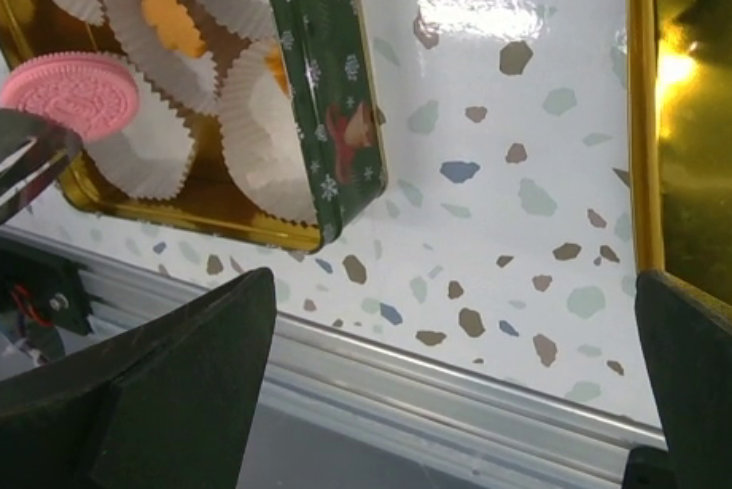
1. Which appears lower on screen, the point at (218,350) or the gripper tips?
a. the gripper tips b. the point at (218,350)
b
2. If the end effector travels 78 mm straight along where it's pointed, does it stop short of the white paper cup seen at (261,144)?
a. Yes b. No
a
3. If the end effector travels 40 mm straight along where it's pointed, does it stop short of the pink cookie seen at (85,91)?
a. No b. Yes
b
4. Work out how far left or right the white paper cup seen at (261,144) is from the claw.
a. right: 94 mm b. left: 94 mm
b
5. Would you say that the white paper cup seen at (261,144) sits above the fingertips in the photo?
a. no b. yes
b
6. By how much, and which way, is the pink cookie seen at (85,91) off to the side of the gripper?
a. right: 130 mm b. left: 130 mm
b
